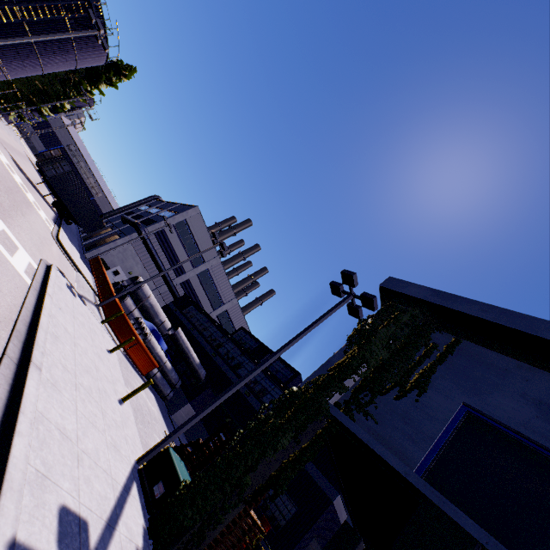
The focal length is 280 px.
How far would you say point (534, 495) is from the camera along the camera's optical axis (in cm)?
559

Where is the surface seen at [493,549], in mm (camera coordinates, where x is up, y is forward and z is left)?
(-4719, 4727, -3759)

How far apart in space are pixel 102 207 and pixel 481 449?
84789 mm

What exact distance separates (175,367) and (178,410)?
503cm

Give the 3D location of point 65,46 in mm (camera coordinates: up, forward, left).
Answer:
(20976, 25281, 19237)

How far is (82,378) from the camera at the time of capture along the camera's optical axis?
798 cm

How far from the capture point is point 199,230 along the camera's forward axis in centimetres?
3994

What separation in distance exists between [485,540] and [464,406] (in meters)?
3.07

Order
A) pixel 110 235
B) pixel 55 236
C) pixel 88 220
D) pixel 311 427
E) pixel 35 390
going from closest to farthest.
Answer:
pixel 35 390
pixel 311 427
pixel 55 236
pixel 88 220
pixel 110 235

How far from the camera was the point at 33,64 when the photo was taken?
25609mm

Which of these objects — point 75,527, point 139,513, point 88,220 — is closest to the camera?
point 75,527

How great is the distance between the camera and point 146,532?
6156 millimetres

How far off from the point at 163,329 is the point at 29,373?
919 inches

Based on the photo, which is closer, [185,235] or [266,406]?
[266,406]

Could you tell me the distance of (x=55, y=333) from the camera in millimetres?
8070

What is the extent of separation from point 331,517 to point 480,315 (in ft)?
42.8

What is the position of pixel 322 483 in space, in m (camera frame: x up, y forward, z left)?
(-11.01, 14.52, -2.52)

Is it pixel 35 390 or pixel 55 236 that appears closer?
pixel 35 390

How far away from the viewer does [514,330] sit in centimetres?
757

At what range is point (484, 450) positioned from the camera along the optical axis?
6.45 m

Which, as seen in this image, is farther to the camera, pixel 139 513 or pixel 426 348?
pixel 426 348

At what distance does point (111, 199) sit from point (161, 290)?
5250 cm

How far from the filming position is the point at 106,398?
902 centimetres
